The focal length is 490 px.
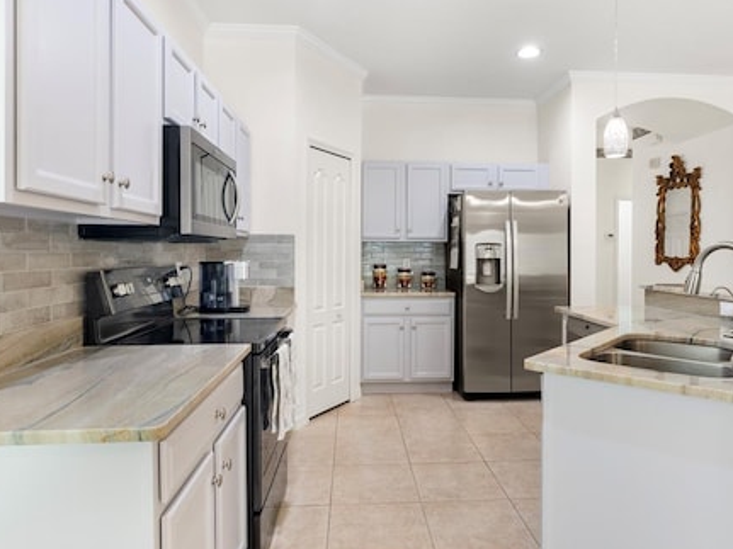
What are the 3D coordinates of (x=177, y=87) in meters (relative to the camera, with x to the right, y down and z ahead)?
(-0.76, -0.76, 1.96)

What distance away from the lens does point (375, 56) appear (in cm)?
377

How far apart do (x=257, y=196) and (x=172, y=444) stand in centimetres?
246

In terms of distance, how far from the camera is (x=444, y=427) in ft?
11.5

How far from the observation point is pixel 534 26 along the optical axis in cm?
320

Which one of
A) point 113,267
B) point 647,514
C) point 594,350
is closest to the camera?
point 647,514

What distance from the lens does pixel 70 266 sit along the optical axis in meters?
1.83

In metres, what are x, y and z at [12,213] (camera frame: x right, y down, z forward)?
(-0.94, -0.17, 1.33)

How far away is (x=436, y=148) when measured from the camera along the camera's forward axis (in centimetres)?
484

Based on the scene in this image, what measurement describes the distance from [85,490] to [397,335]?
3.35 m

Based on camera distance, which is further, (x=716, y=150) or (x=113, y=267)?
(x=716, y=150)

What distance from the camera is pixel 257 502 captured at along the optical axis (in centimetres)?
190

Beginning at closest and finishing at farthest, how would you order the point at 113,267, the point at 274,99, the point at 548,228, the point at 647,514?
the point at 647,514 → the point at 113,267 → the point at 274,99 → the point at 548,228

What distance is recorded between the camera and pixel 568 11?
296 centimetres

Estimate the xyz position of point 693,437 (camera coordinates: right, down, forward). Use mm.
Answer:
(918, 456, 1356)

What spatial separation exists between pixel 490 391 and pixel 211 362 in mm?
3072

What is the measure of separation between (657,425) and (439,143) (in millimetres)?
3860

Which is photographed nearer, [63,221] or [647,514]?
[647,514]

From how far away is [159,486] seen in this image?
1.09 meters

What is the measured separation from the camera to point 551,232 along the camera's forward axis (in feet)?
13.2

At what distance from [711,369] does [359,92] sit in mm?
3263

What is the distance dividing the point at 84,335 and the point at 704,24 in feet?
13.1

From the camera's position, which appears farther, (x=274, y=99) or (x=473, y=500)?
(x=274, y=99)
